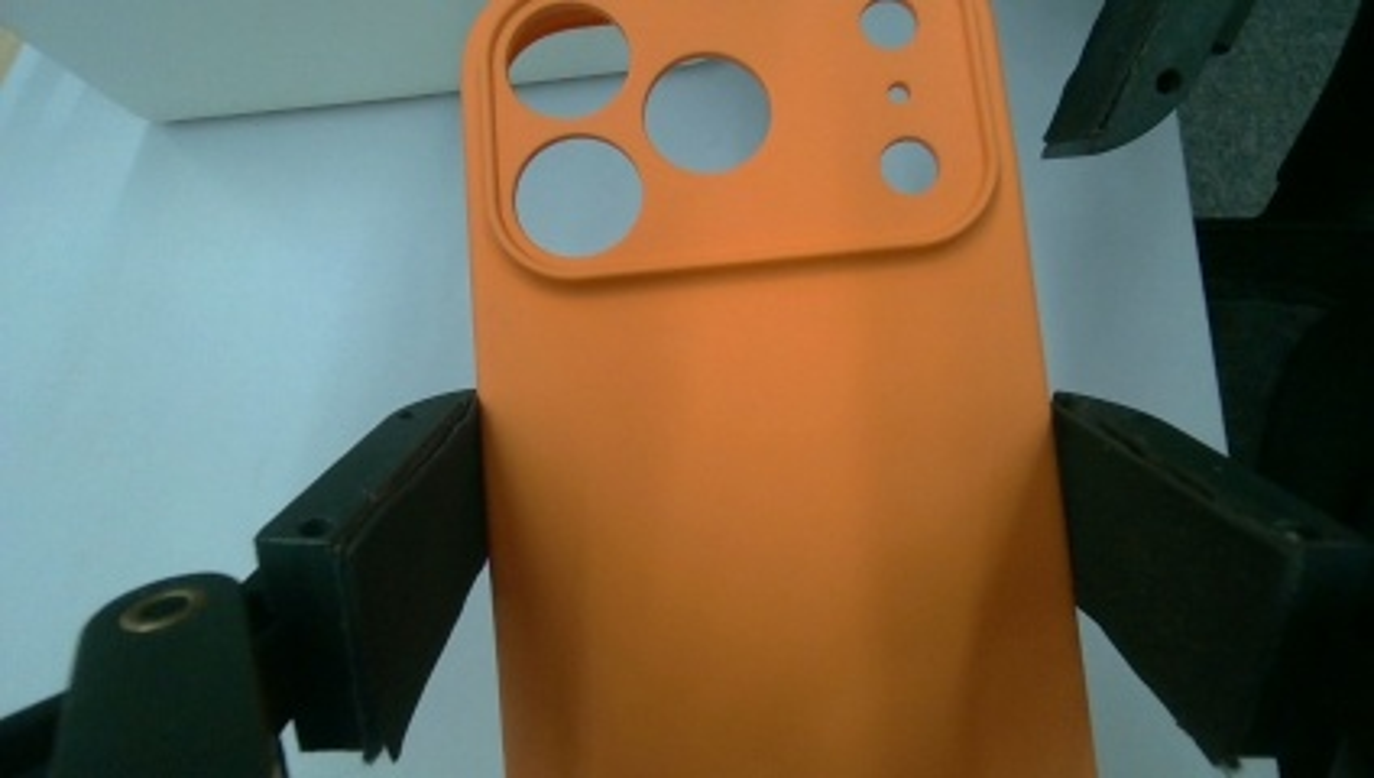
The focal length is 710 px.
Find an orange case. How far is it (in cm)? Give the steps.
Pixel: (779, 555)
Opposite edges: (483, 412), (1042, 369)
Size in pixels = sqrt((1042 - 483)^2 + (412 - 369)^2) = 561 px
Real size: about 6.8 cm
Depth = focal length * real size / size in pixels = 710 * 6.8 / 561 = 8.6 cm
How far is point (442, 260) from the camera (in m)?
0.25
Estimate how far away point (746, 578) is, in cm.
8.3
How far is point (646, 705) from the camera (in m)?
0.08
